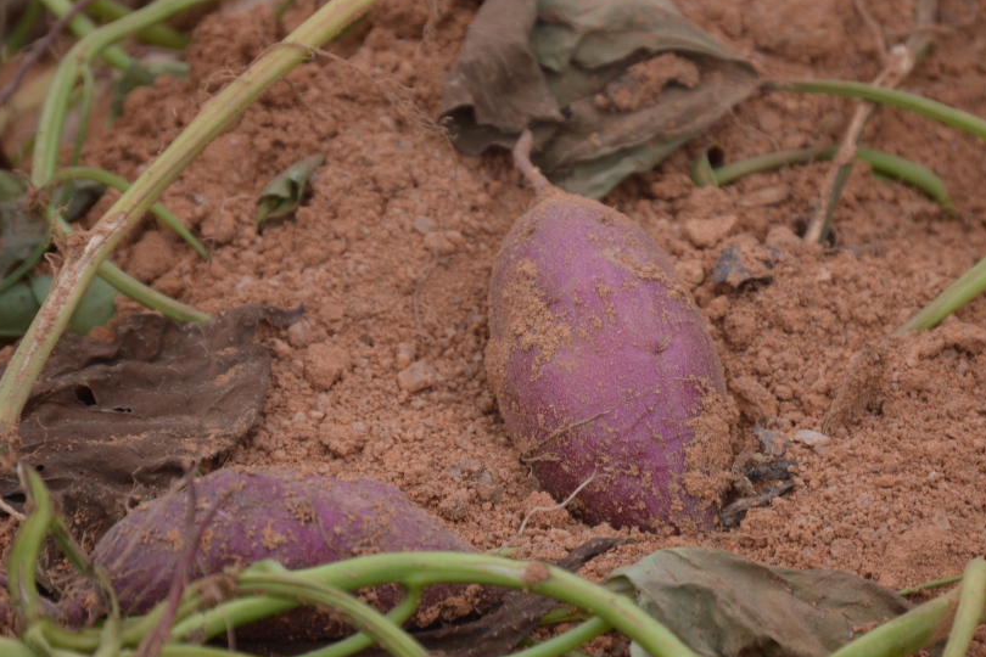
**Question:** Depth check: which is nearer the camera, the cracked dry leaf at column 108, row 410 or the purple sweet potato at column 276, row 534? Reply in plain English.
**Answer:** Should be the purple sweet potato.

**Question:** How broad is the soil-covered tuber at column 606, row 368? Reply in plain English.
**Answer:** roughly 2.9 inches

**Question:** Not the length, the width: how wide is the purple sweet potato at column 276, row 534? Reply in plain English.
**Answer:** 1.9 inches

